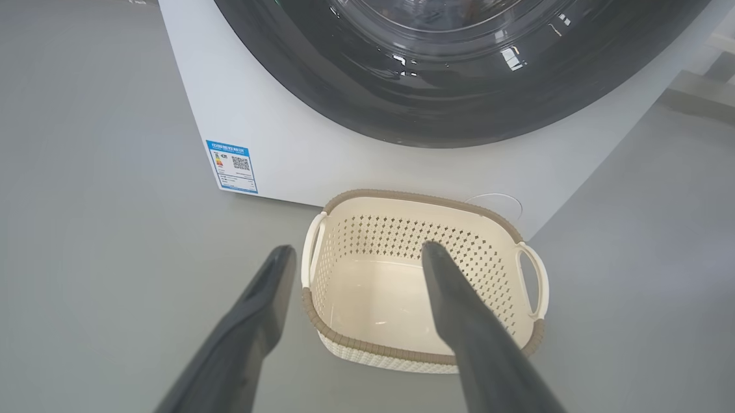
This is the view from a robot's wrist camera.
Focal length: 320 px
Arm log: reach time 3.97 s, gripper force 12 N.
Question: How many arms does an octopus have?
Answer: An octopus has eight arms.

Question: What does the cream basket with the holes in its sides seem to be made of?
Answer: It seems to be made of plastic.

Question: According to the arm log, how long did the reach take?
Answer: The reach took 3.97 s.

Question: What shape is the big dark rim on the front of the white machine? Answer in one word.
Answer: Round

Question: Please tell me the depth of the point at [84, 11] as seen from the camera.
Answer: 33 in.

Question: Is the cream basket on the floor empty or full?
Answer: The cream basket is empty.

